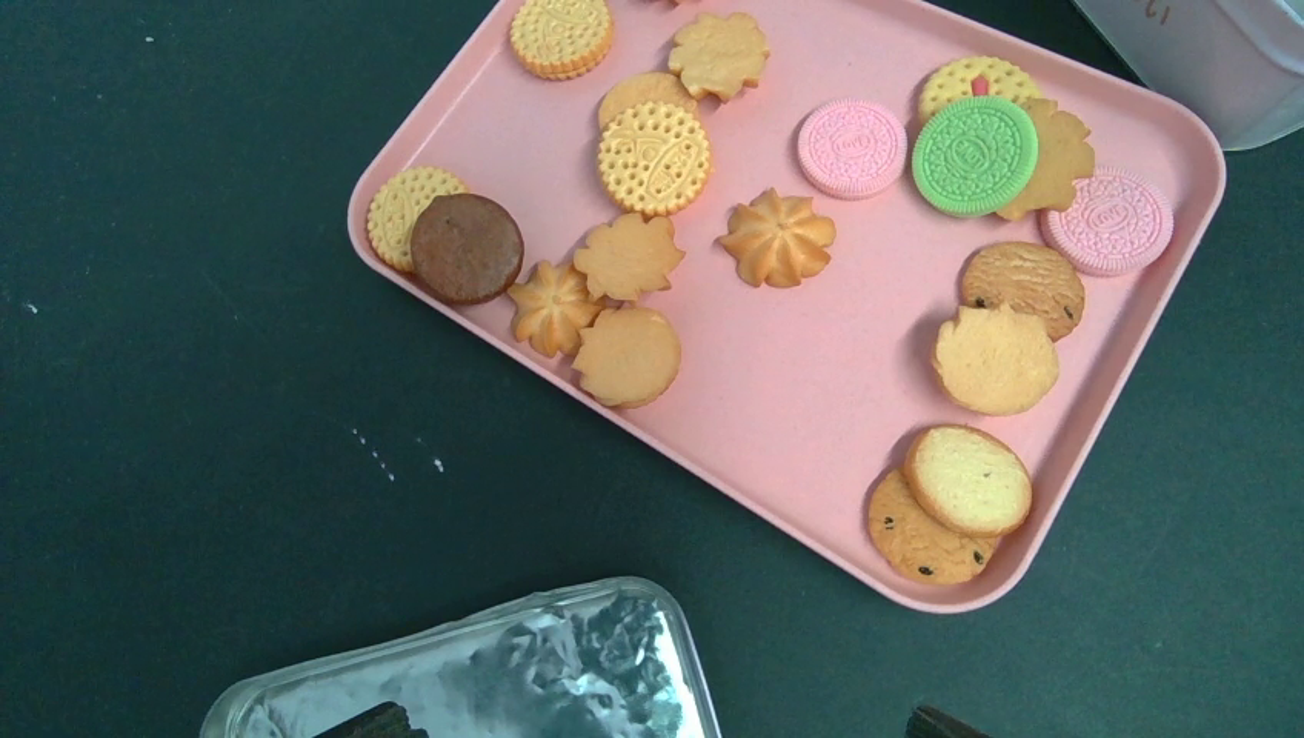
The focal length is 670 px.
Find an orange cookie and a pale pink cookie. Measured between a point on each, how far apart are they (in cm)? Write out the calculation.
Orange cookie: pixel (626, 257), depth ≈ 26.3 cm
Pale pink cookie: pixel (1111, 234), depth ≈ 24.7 cm
Gap in the image plane ≈ 18.2 cm
Depth gap = 26.3 - 24.7 = 1.6 cm
Straight-line distance = sqrt(gap in the image plane^2 + depth gap^2) = sqrt(18.2^2 + 1.6^2) = 18.3 cm
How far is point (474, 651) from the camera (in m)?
0.244
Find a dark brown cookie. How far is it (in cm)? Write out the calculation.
Location: (468, 246)
Edge pixels: (411, 249), (523, 249)
Size in the image = 523 - 411 = 112 px
Real size ≈ 4.3 cm
Distance from the camera = focal length * real size / size in the image = 670 * 4.3 / 112 = 25.7 cm
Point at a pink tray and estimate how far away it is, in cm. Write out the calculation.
Location: (794, 403)
Edge pixels: (462, 51), (1117, 394)
Size in the image = sqrt((1117 - 462)^2 + (394 - 51)^2) = 739 px
Real size ≈ 30.4 cm
Distance from the camera = focal length * real size / size in the image = 670 * 30.4 / 739 = 27.6 cm
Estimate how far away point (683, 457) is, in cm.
24.3
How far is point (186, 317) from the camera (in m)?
0.304
